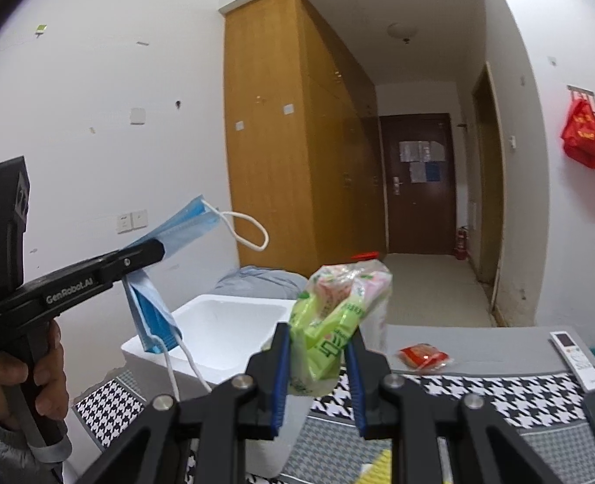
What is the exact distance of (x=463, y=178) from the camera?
312.3 cm

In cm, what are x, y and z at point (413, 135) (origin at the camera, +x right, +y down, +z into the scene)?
(161.3, -154.8, 332.4)

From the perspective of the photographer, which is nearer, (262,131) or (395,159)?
(262,131)

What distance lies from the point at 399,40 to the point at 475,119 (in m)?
1.15

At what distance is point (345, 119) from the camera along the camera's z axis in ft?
6.80

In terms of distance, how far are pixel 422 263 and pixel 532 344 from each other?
311.3 cm

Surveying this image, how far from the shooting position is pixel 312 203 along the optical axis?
1.51 meters

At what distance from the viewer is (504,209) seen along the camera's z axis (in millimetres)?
1544

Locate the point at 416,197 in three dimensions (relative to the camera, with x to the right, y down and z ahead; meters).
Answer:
(1.678, -0.663, 3.506)

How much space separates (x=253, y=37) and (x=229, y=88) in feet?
1.34

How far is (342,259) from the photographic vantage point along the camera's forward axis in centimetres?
199.1

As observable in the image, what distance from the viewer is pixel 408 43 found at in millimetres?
2025

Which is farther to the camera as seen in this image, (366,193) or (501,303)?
(366,193)

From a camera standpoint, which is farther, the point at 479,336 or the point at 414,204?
the point at 414,204

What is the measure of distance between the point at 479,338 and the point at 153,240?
563 millimetres

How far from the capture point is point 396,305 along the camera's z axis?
2.18 meters

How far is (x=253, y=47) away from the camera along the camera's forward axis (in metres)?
1.44

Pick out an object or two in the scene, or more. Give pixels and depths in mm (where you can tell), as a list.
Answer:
- white foam box [229, 336]: 378 mm
- face mask [176, 231]: 209 mm
- white remote [575, 357]
- small red packet [423, 354]: 384 mm
- houndstooth cloth [491, 396]
